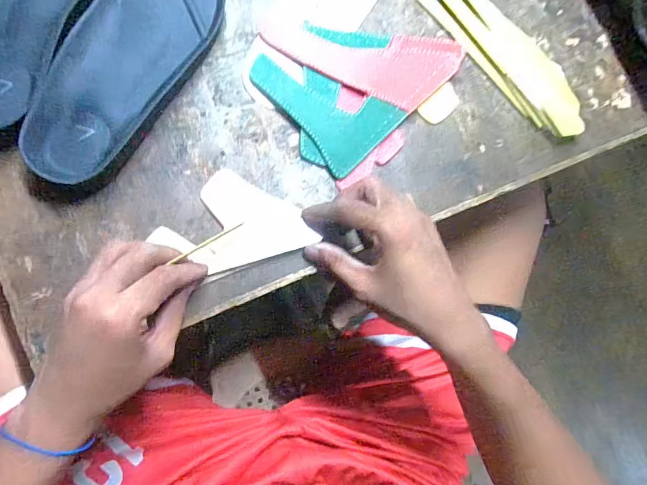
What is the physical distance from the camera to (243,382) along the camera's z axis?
1.867ft

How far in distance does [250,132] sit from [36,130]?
16.8 cm

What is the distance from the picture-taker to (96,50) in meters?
0.32

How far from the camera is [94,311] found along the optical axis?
9.51 inches

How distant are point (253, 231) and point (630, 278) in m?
0.42

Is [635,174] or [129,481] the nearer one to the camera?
[129,481]

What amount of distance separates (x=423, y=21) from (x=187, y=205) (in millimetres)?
287

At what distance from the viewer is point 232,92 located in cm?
35.3

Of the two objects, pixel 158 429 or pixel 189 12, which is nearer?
pixel 189 12

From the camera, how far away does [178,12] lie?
1.115 feet

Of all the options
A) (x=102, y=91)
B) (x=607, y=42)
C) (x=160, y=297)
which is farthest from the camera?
(x=607, y=42)

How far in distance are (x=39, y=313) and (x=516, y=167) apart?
0.43m

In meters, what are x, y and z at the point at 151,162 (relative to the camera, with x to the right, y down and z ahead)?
(-0.148, -0.069, 0.331)

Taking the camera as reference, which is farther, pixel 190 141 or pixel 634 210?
pixel 634 210

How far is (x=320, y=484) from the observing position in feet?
1.30

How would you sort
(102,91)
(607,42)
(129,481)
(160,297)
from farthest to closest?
(607,42) → (129,481) → (102,91) → (160,297)

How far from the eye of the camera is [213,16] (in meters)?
0.35

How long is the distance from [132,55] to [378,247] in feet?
0.85

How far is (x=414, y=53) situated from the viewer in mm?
380

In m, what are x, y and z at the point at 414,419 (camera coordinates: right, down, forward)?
(0.098, 0.194, 0.445)

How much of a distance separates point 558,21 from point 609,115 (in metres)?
0.11

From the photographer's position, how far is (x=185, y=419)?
47.2 cm

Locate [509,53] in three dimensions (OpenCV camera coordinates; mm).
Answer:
(178, -182, 401)
